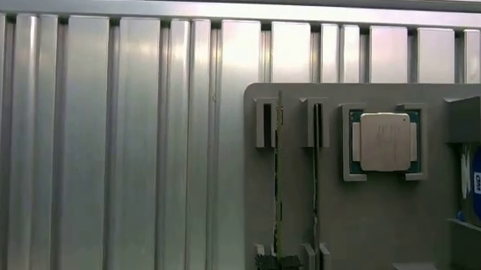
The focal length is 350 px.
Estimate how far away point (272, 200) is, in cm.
26.4
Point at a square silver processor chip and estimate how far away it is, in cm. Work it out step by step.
Location: (386, 149)
Edge pixels: (385, 113), (385, 171)
Size in pixels = 171 − 113 = 58 px
Actual size ≈ 4.3 cm
Distance from the camera = focal length × actual size / size in pixels = 350 × 4.3 / 58 = 25.9 cm
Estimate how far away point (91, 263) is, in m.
0.264
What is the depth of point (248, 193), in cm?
26.6
